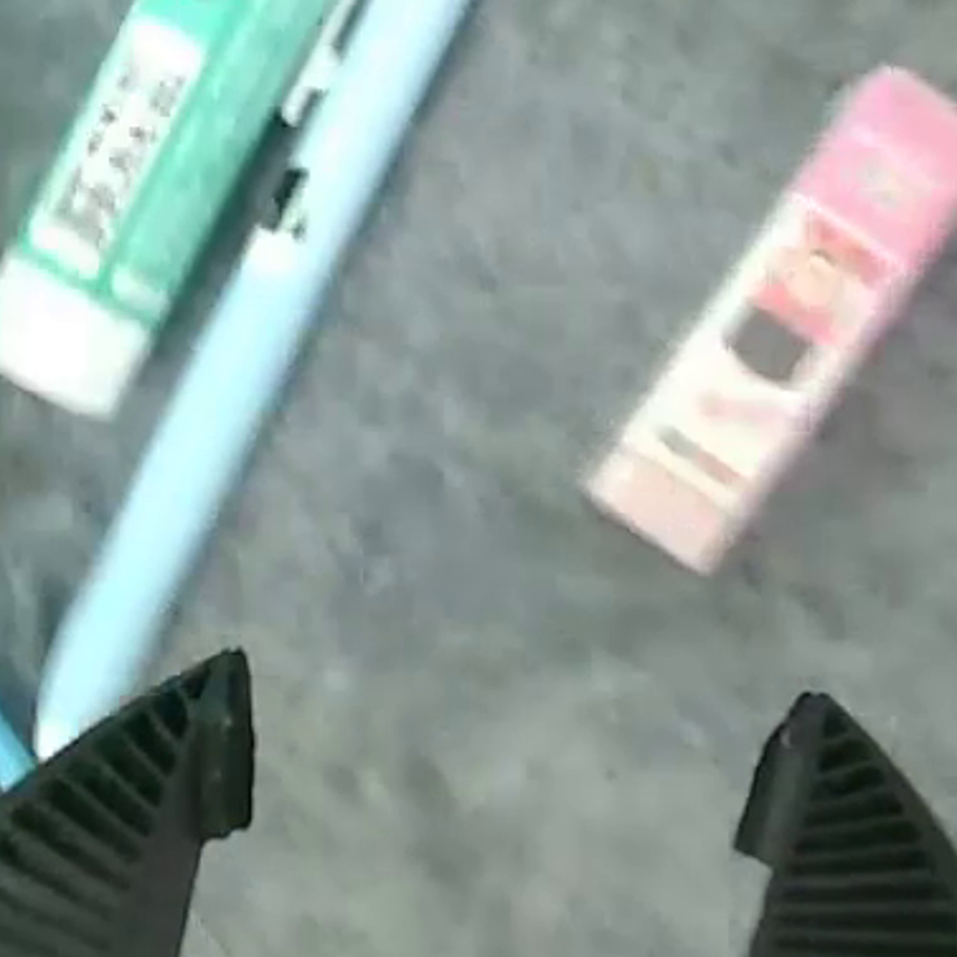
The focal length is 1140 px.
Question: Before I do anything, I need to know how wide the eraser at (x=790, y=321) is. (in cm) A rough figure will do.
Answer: 2 centimeters

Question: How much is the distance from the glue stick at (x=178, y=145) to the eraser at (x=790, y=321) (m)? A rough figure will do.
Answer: 0.08 meters

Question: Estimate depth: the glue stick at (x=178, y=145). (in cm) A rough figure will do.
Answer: 14 centimeters

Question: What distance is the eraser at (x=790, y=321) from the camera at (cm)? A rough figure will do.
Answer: 14 centimeters

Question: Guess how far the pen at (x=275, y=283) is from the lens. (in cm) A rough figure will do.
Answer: 15 centimeters

